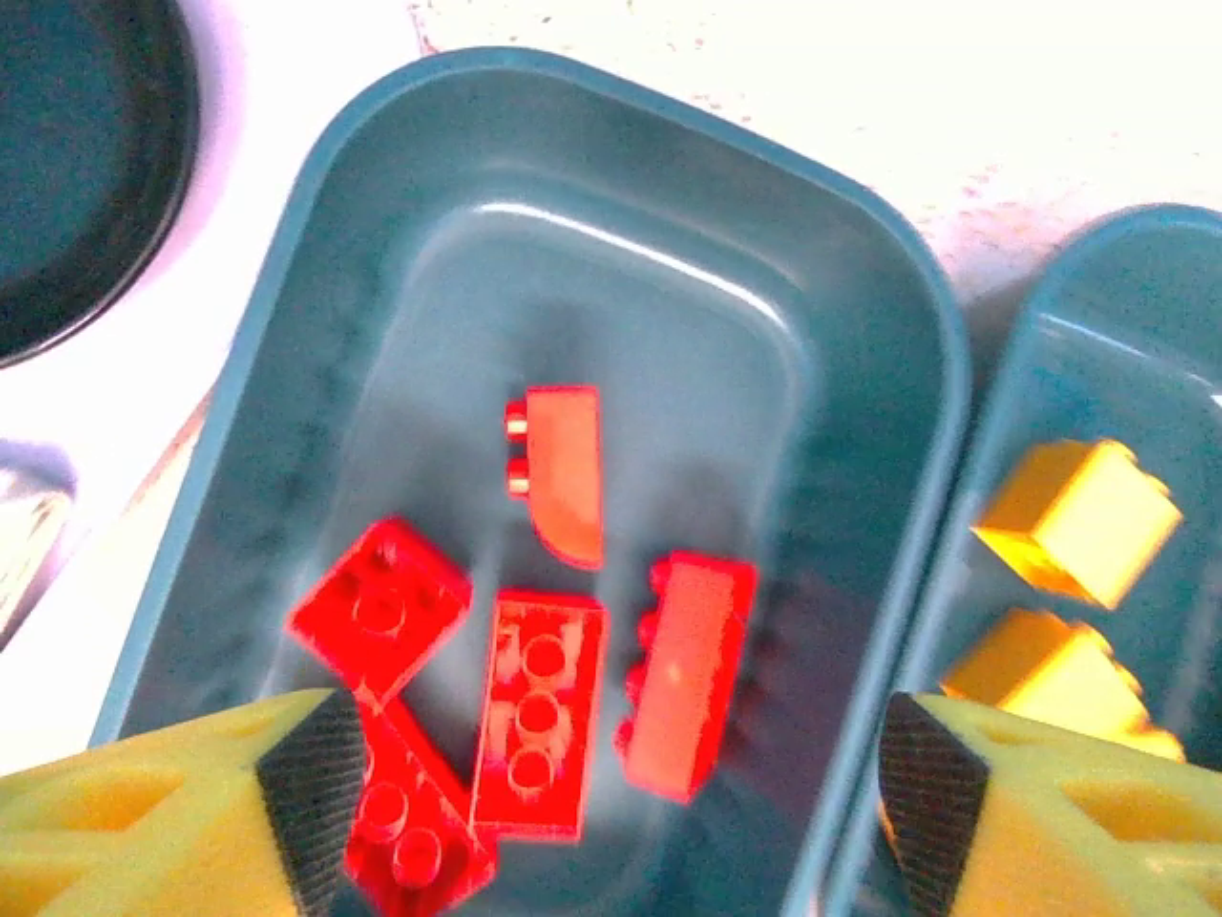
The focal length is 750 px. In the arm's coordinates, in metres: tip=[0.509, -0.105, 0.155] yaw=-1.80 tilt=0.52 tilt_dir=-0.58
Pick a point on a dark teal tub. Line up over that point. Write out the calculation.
Dark teal tub: pixel (384, 287)
Spot straight below the gripper: (540, 583)
Offset right in the image ≈ -0.045 m
Offset up in the image ≈ 0.086 m
Image right, in the arm's axes = (cos(yaw), sin(yaw)) = (cos(-1.80), sin(-1.80)) = (-0.227, -0.974)
Image up, in the arm's axes = (-sin(yaw), cos(yaw)) = (0.974, -0.227)
Move = offset right * image right + offset up * image up = -0.045 * (-0.227, -0.974) + 0.086 * (0.974, -0.227) = (0.094, 0.024) m
Goal = tip + move = (0.509, -0.105) + (0.094, 0.024) = (0.603, -0.081) m
Distance to move = sqrt(0.094^2 + 0.024^2) = 0.097 m
Lined up to begin with (within 0.02 m)? 0.097 >= 0.02, so no
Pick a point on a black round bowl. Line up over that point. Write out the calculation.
Black round bowl: pixel (67, 172)
Spot straight below the gripper: (540, 583)
Offset right in the image ≈ -0.127 m
Offset up in the image ≈ 0.113 m
Image right, in the arm's axes = (cos(yaw), sin(yaw)) = (cos(-1.80), sin(-1.80)) = (-0.227, -0.974)
Image up, in the arm's axes = (-sin(yaw), cos(yaw)) = (0.974, -0.227)
Move = offset right * image right + offset up * image up = -0.127 * (-0.227, -0.974) + 0.113 * (0.974, -0.227) = (0.139, 0.098) m
Goal = tip + move = (0.509, -0.105) + (0.139, 0.098) = (0.648, -0.007) m
Distance to move = sqrt(0.139^2 + 0.098^2) = 0.170 m
Lined up to begin with (within 0.02 m)? 0.170 >= 0.02, so no
